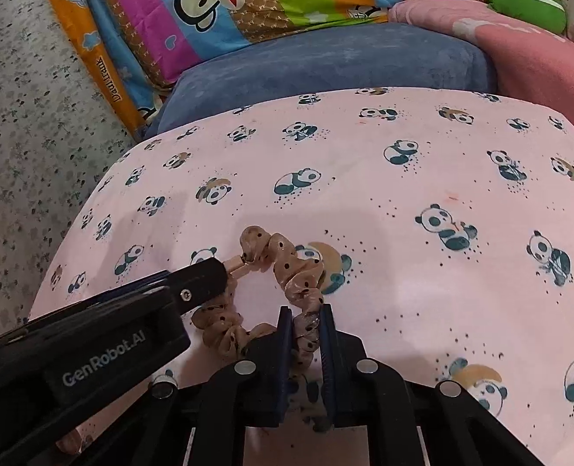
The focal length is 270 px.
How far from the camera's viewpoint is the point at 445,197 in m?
0.145

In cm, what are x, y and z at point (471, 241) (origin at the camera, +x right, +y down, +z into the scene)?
(10.0, 0.3, 12.2)

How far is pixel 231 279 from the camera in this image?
0.146 metres

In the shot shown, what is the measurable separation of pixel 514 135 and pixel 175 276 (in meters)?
0.277

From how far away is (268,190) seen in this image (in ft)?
0.629

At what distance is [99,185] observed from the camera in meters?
0.347

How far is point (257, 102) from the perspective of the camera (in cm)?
40.0

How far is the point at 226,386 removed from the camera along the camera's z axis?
6.7cm

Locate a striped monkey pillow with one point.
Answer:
(227, 8)

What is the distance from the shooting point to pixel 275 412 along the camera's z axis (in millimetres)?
62

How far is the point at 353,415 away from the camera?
60mm

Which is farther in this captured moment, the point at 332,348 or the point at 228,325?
the point at 228,325

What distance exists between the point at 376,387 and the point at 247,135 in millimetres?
247

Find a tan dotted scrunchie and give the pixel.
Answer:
(292, 270)

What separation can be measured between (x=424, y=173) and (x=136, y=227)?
0.784 feet

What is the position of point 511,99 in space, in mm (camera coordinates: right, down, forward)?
(261, -167, 208)

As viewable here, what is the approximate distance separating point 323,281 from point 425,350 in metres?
0.061

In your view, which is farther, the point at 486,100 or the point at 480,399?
the point at 486,100

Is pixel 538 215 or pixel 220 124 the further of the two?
pixel 220 124
